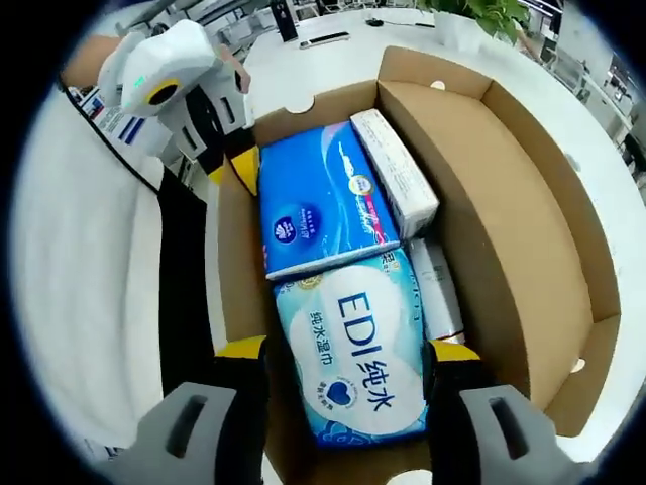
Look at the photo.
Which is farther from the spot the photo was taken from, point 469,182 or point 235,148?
Depth comparison of point 469,182 and point 235,148: the farther is point 235,148.

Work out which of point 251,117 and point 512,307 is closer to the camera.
Of point 512,307 and point 251,117, the one nearer the lens is point 512,307.

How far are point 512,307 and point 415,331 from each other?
distance from point 512,307 to point 415,331 is roughly 0.059 m

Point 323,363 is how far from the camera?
From the viewpoint of this photo, point 323,363 is 0.109 m away.

